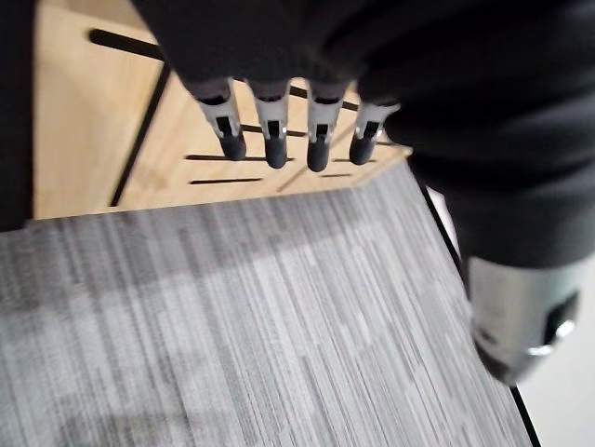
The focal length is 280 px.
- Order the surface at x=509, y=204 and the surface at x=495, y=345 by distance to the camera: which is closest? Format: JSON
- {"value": "surface at x=509, y=204"}
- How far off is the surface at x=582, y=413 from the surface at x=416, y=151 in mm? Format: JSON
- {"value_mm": 1610}
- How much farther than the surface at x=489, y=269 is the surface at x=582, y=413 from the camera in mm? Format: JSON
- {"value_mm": 987}
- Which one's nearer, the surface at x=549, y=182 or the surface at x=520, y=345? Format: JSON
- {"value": "surface at x=549, y=182"}
